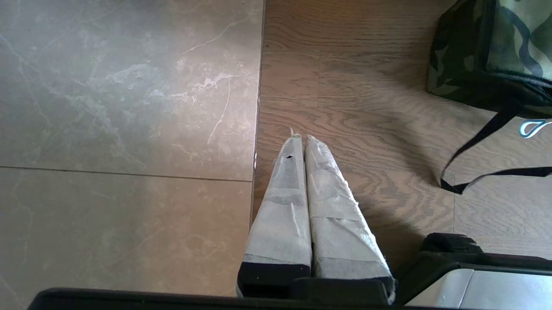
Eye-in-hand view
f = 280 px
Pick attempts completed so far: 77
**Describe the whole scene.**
The view looks down on a place where glossy, veined tiles on the left meet a brown wood-grain surface. Two tapered gripper fingers wrapped in whitish material reach up from the bottom edge. A camouflage-patterned bag with a black strap sits at the upper right, and a black and silver object is partly visible at the lower right.

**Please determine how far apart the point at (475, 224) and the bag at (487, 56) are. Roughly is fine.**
around 356 mm

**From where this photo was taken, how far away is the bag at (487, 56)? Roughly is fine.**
around 447 mm

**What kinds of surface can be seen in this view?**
There is a brown wood-grain surface on one side and glossy grey-beige tiles with pale veins on the other.

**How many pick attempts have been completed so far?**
So far, 77 pick attempts have been completed.

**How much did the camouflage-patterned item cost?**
The photo can't tell us what it cost.

